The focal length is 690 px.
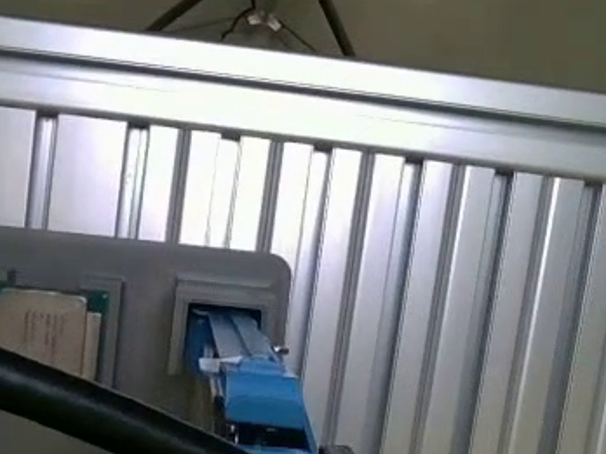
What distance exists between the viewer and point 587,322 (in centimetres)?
32.1

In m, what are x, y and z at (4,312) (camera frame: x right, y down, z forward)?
(-0.120, 0.034, 0.261)

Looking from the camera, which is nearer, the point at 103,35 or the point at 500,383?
the point at 103,35

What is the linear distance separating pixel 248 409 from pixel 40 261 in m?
0.174

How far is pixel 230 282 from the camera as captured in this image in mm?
282

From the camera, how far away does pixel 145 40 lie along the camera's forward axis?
29.0 cm

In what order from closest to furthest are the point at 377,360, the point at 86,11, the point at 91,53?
the point at 91,53 < the point at 377,360 < the point at 86,11

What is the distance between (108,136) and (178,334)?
90 millimetres

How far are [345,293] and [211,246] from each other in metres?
0.062

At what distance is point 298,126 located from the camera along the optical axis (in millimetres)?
301

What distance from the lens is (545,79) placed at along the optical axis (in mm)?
1271

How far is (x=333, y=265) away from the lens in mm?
304

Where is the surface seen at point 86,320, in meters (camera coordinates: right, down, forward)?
(-0.087, 0.038, 0.266)

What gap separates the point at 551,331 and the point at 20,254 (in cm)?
23.4

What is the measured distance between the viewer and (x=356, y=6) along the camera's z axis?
1216 millimetres

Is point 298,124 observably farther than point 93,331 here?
Yes

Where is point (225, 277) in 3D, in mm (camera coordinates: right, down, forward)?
(-32, 21, 284)

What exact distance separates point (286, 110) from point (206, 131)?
0.116 feet

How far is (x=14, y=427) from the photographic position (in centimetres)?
27.5

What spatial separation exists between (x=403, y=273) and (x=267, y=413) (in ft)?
0.607

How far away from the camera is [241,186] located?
0.298 meters

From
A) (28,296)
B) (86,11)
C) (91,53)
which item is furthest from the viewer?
(86,11)

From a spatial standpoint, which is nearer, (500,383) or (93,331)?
(93,331)
